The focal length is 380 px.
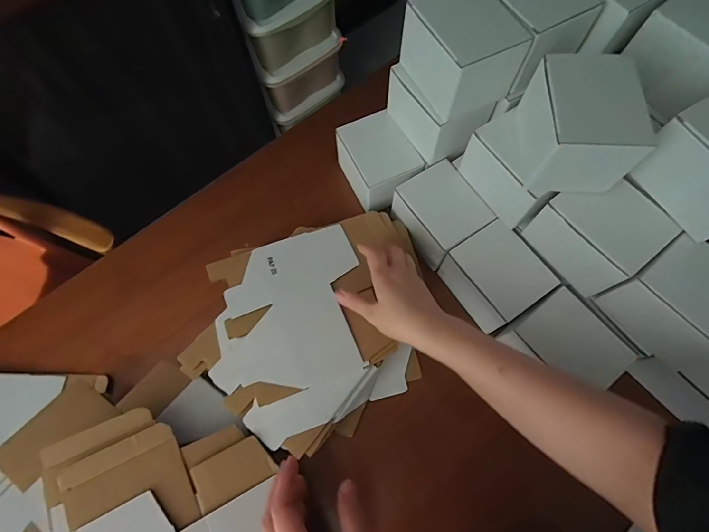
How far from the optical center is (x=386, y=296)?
1.378 ft

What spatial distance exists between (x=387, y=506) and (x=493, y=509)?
176 mm

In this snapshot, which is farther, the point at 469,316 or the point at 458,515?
the point at 458,515

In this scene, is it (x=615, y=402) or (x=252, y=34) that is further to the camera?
(x=252, y=34)

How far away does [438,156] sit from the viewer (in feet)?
1.714

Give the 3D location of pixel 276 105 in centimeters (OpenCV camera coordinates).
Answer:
(-28.0, -57.5, 134.5)

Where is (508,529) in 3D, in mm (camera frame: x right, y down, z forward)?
(250, 428, 610)

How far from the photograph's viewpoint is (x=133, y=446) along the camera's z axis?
1.357ft

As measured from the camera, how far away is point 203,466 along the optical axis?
1.396 ft

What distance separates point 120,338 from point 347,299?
0.362 metres

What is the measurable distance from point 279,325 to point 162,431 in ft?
0.569

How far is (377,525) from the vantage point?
635 millimetres

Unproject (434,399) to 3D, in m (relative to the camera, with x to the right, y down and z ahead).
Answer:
(0.147, 0.245, 0.692)

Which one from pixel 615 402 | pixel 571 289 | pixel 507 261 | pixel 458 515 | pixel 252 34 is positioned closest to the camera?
pixel 615 402

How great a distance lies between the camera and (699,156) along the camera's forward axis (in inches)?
13.74

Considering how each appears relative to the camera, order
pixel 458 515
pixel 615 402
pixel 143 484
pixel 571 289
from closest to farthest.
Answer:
pixel 615 402, pixel 143 484, pixel 571 289, pixel 458 515

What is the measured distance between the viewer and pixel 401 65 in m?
0.490

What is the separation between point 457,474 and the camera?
66.0cm

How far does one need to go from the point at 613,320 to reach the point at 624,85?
26.0 cm

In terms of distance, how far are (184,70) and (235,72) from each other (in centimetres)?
14.0

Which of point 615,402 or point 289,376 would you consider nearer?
point 615,402

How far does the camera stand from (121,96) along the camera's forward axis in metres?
1.010

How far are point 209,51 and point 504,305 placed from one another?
1034mm
